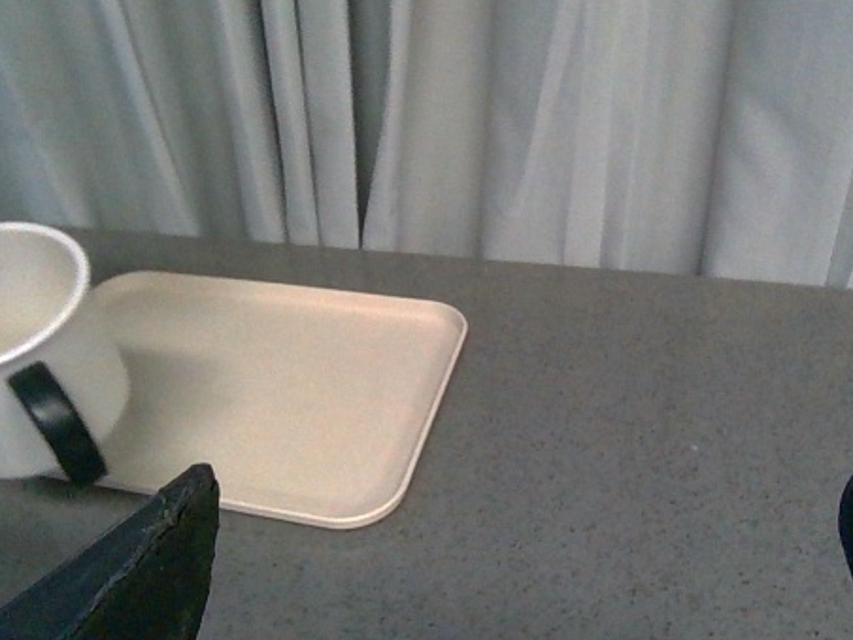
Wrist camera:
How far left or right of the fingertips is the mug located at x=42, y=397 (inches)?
Left 7.9 inches

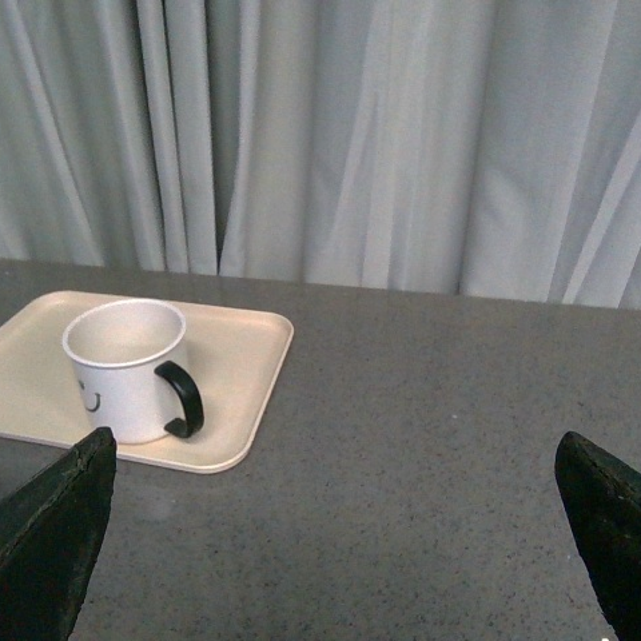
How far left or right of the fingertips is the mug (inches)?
Left 6.1 inches

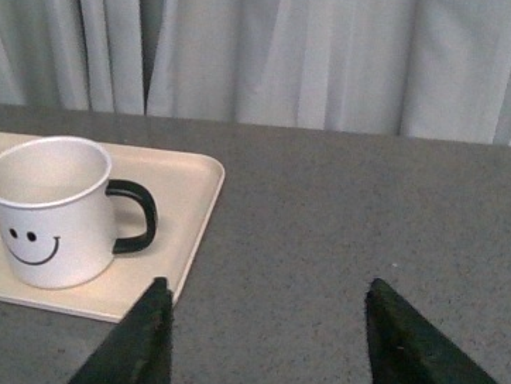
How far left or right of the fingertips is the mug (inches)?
Left 6.0 inches

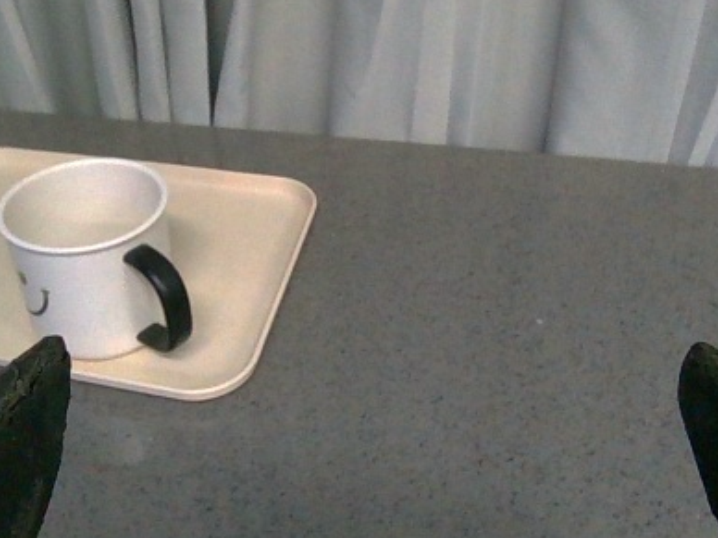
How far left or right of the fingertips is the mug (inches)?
Left 6.1 inches

